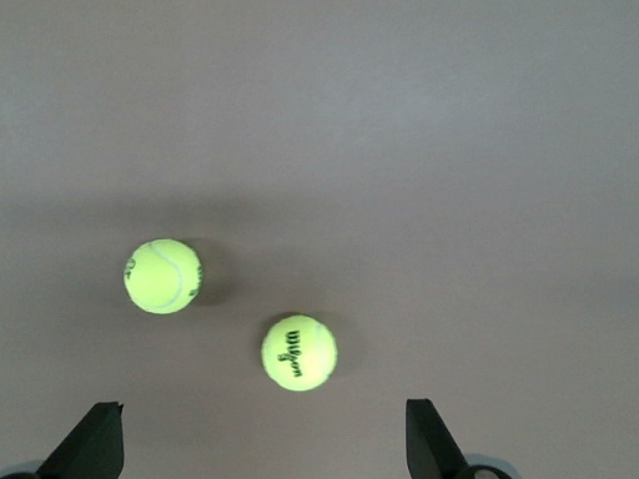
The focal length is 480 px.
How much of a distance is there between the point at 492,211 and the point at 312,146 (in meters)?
0.180

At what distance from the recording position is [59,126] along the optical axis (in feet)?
1.424

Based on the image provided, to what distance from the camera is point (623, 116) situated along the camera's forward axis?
0.448 meters

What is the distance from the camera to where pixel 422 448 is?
131mm

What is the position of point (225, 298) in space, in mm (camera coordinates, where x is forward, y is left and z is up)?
(474, 93, -58)

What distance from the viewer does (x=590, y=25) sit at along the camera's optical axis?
0.431m

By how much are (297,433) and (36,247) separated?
323mm

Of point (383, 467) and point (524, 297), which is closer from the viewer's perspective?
point (524, 297)

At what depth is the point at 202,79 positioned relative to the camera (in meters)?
0.429

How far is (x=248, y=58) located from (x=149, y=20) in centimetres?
9.4

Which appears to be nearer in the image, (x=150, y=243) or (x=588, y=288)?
(x=150, y=243)

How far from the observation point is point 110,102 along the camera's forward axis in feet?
1.415

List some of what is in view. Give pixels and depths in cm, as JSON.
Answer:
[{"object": "Wilson-marked ball", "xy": [300, 354], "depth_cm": 42.6}, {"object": "plain-faced ball", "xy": [162, 276], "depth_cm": 40.9}, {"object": "brown table", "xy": [418, 96], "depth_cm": 43.9}]

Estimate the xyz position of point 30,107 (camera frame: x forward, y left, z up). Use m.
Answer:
(0.430, 0.267, 0.122)

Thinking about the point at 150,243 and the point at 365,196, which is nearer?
the point at 150,243

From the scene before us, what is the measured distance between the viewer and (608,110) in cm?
44.6

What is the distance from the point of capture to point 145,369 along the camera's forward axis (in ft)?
1.595

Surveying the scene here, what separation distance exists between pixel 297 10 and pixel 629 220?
14.39 inches
